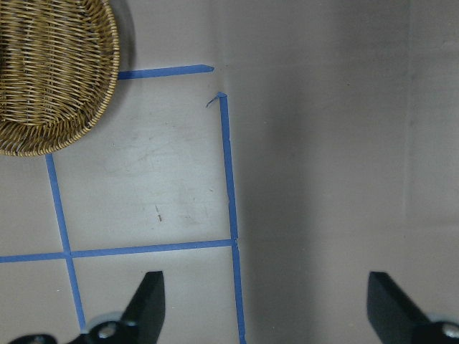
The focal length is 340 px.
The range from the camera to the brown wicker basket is 42 centimeters.
